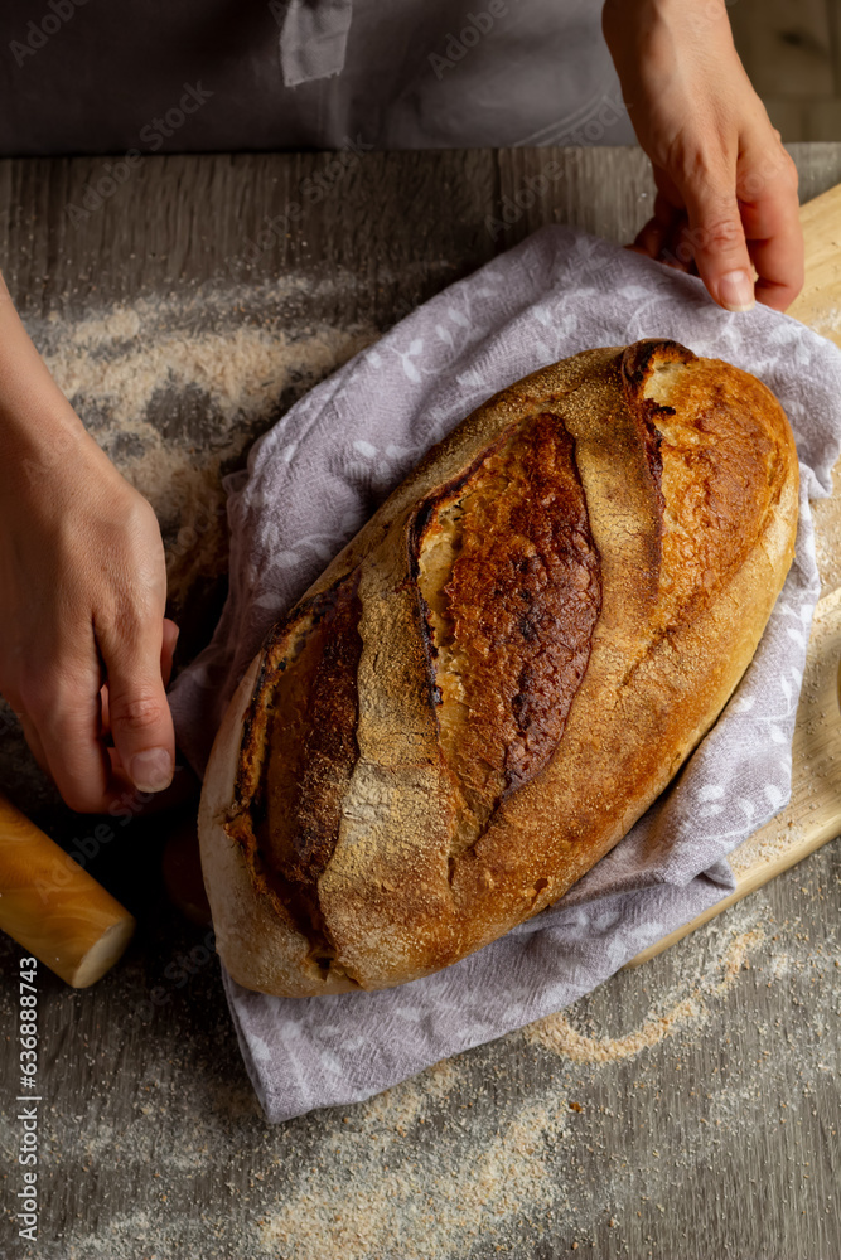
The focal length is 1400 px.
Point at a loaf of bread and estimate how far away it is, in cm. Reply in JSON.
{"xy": [497, 668], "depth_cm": 53.7}
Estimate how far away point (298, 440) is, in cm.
62.2
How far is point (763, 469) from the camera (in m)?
0.580
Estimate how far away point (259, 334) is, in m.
0.678
